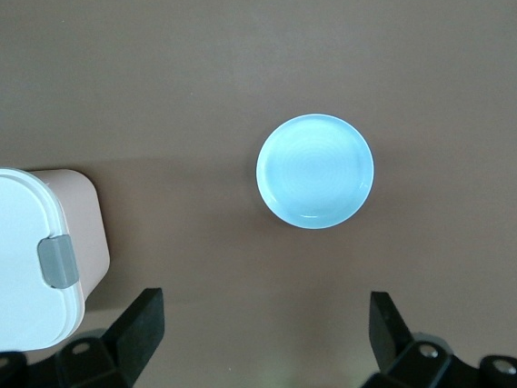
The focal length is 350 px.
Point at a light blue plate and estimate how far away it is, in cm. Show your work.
Position in the image: (313, 169)
Endpoints: (256, 171), (373, 171)
Size in pixels = 373 - 256 = 117 px
True size ≈ 18.4 cm
Depth = focal length * true size / size in pixels = 350 * 18.4 / 117 = 55.0 cm
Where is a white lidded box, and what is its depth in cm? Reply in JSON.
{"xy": [37, 251], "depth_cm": 41.8}
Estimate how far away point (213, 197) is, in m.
0.573
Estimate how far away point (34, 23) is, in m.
0.515
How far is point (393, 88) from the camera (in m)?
0.545
